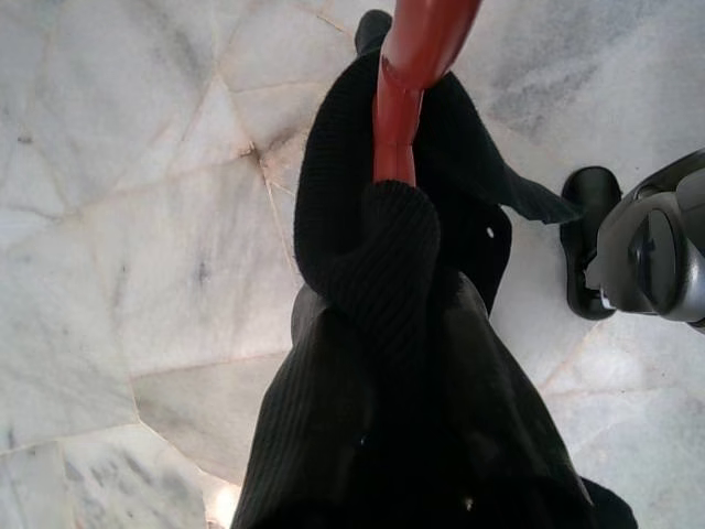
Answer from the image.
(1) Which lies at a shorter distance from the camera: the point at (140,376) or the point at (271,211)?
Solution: point at (271,211)
